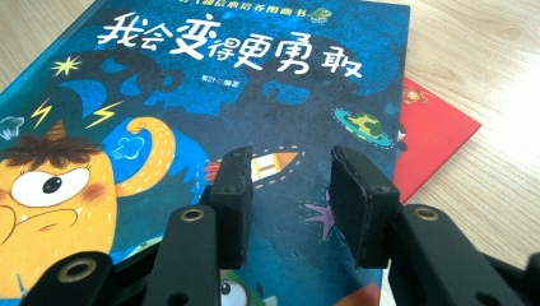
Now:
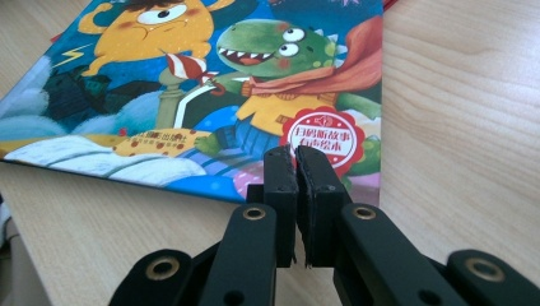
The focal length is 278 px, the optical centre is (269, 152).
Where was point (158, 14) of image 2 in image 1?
[45, 184]
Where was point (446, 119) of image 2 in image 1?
out of view
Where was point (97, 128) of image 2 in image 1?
out of view
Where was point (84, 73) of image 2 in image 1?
out of view
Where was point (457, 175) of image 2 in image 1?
out of view
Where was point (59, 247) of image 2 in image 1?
out of view
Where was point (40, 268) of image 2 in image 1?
out of view
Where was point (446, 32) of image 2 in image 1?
hidden
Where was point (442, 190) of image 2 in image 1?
out of view
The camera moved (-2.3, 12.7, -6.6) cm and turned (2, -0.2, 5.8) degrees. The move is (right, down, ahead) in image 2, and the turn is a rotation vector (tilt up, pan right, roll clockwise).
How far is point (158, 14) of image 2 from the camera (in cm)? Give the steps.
Same point in image 1: (45, 184)
Lens distortion: small
Corrected for the turn = (45, 184) rotated by (-2, 0.2, -5.8) degrees = (50, 216)
Parallax in y = 216 - 14 = 202 px
Pixels from centre = 216 - 152 = 64 px
Depth = (focal length × move down - pixels from centre × move ahead) / parallax = (278 × 12.7 - 64 × (-6.6)) / 202 = (3530.6 - (-422.4)) / 202 = 3953 / 202 = 19.6 cm
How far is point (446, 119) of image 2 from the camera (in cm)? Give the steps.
Same point in image 1: out of view, so can't triangulate
Estimated depth ≈ 14.3 cm
